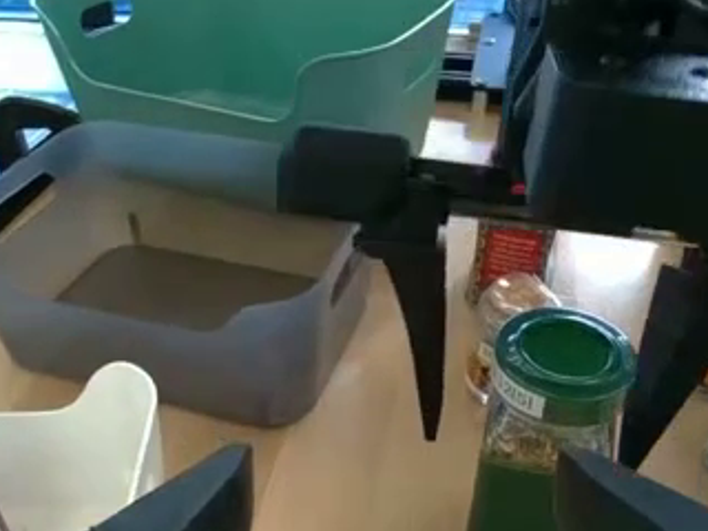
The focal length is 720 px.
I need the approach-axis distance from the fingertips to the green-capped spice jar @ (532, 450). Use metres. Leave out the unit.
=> 0.110
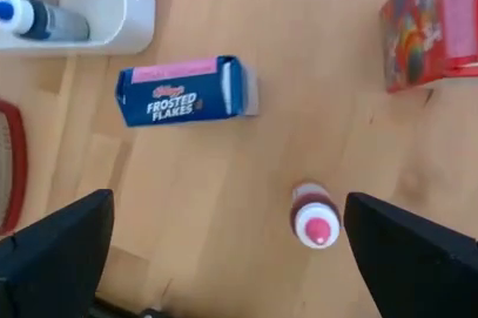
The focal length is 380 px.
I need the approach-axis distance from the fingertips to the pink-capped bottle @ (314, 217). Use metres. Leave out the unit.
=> 0.115
